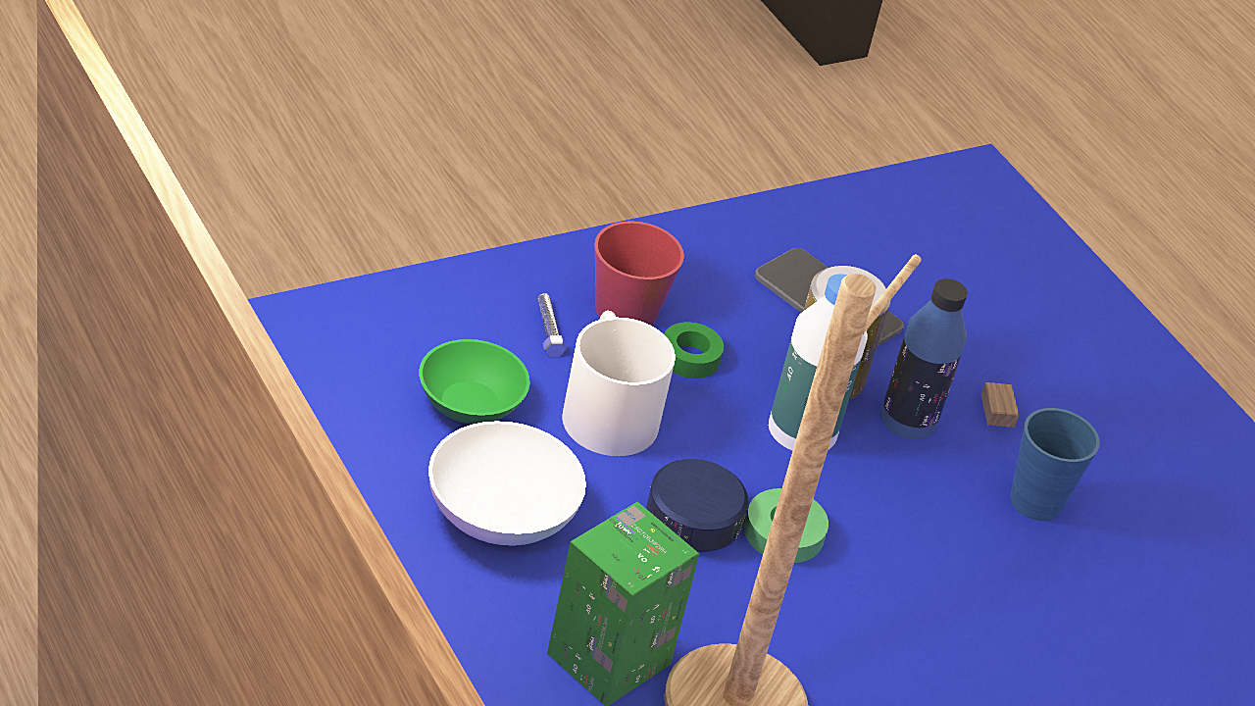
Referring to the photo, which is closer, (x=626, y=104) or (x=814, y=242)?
(x=814, y=242)

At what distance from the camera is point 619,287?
7.277 feet

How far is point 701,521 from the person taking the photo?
2040 millimetres

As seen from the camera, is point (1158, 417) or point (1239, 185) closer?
point (1158, 417)

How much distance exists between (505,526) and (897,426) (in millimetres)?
397

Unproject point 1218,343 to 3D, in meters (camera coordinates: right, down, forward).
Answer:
(0.860, -0.014, 3.503)

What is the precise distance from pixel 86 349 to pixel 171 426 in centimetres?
21.0

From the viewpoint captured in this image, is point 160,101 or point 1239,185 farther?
point 1239,185

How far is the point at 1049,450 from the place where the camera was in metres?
2.169

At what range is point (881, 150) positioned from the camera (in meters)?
3.727

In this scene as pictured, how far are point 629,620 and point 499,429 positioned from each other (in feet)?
0.955

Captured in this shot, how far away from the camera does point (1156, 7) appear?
13.707 feet

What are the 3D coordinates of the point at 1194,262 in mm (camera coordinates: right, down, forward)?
(858, -137, 3642)

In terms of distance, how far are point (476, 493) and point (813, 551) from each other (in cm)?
29.3

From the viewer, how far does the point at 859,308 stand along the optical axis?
164.1 centimetres

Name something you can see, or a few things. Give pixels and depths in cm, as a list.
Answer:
- bottle (927,364): 215.2 cm

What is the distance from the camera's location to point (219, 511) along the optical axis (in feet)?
5.747

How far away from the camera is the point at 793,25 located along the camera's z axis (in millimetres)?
3910
